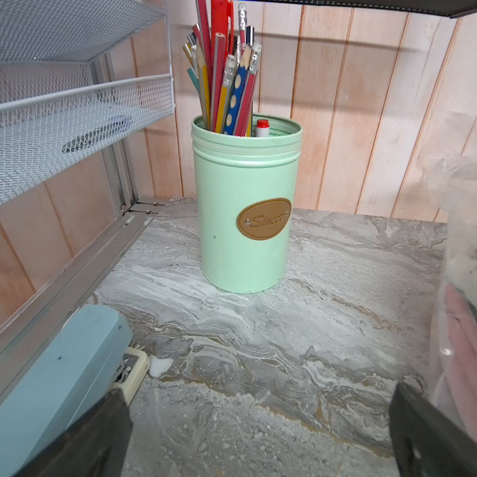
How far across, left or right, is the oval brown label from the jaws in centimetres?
0.3 centimetres right
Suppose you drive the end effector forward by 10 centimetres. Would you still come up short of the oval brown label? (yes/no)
Yes
